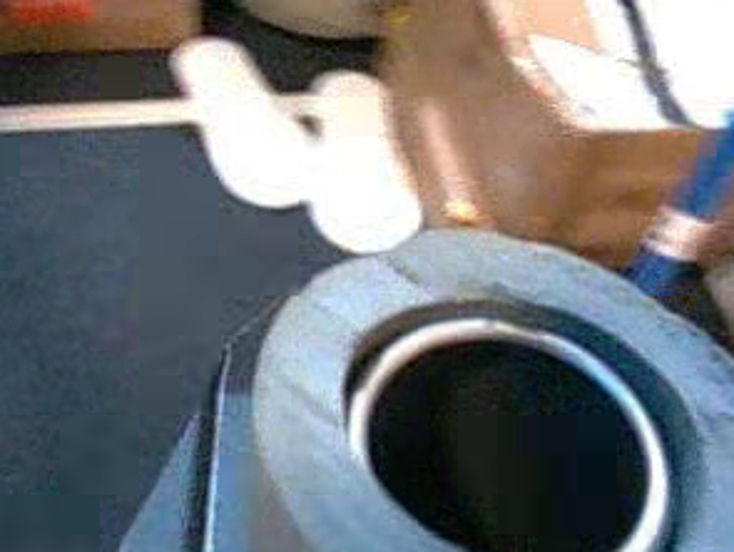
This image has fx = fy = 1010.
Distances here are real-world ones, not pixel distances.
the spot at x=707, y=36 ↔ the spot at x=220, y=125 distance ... 0.533 metres
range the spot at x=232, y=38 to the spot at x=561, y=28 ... 0.476 metres
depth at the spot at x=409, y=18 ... 1.100 metres
